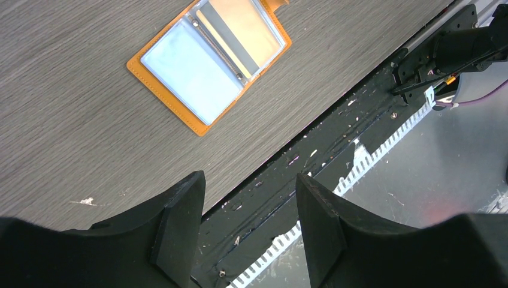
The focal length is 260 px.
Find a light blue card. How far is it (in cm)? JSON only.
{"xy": [182, 61], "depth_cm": 26.0}
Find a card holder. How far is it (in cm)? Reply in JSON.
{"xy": [205, 58], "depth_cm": 26.8}
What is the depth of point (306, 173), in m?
0.370
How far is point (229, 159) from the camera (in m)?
0.315
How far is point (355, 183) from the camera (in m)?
0.415
